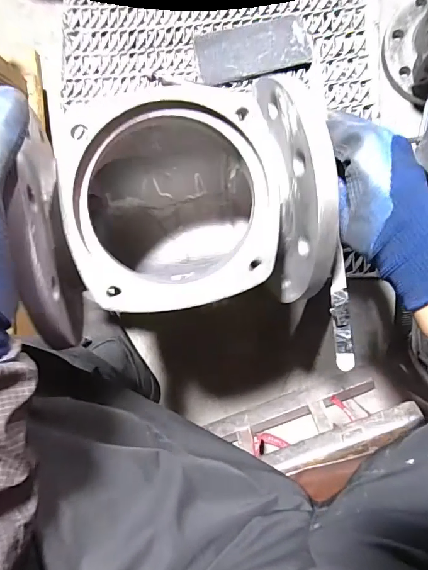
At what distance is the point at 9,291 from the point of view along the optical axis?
0.754 feet

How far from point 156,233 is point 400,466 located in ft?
1.019

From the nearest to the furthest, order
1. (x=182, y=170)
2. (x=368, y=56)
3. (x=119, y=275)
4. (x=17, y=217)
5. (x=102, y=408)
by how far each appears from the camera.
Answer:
(x=17, y=217)
(x=119, y=275)
(x=102, y=408)
(x=182, y=170)
(x=368, y=56)

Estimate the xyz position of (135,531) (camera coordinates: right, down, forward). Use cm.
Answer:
(-5.7, 17.7, 28.0)

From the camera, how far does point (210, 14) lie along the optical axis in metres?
0.476

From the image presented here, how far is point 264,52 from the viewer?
455mm

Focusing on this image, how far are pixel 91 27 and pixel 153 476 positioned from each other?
20.56 inches

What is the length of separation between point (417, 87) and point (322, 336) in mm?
416

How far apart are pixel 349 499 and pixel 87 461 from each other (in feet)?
0.727

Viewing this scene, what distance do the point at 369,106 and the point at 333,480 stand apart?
41.7cm

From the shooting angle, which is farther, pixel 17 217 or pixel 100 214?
pixel 100 214

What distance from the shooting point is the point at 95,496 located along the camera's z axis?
281 mm

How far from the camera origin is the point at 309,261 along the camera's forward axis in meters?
0.298

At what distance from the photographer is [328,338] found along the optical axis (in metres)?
0.640

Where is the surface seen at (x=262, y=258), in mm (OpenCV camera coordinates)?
(38, -20, 305)

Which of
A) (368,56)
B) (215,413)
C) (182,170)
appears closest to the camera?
(182,170)

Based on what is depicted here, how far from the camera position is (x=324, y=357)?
0.647m

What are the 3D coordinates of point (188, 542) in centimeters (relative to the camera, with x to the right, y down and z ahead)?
(-1.9, 19.3, 29.1)

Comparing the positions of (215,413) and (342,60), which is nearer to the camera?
(342,60)

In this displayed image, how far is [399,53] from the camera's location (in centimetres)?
61.5

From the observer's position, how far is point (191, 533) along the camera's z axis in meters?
0.296

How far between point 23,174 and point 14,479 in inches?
7.02

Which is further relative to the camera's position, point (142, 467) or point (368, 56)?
point (368, 56)
